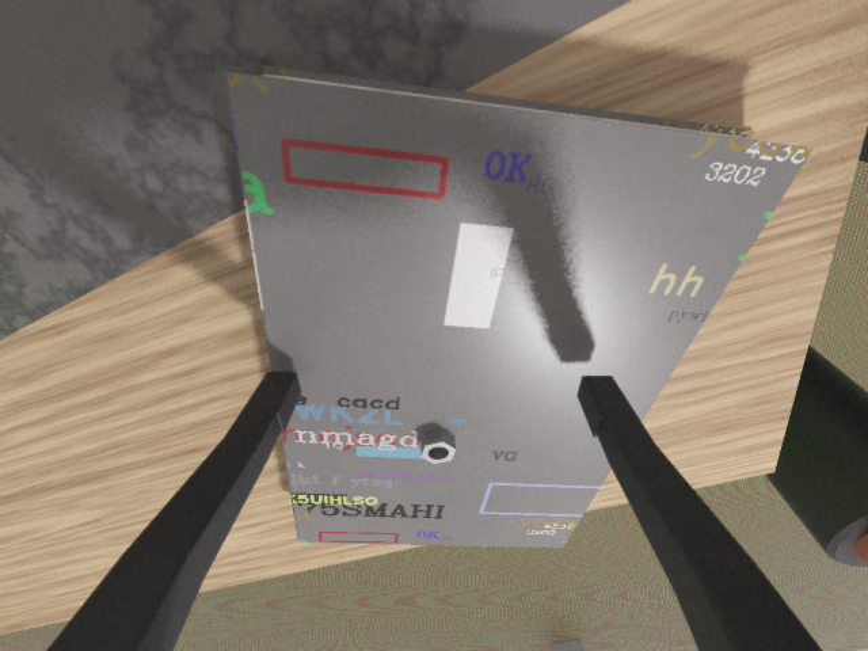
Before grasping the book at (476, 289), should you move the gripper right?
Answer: Yes
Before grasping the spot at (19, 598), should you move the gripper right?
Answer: No
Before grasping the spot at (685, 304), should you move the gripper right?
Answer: Yes
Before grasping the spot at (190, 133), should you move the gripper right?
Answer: No
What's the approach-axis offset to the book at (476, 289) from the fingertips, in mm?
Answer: 6 millimeters
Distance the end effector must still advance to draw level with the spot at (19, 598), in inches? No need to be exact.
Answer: 1 inch
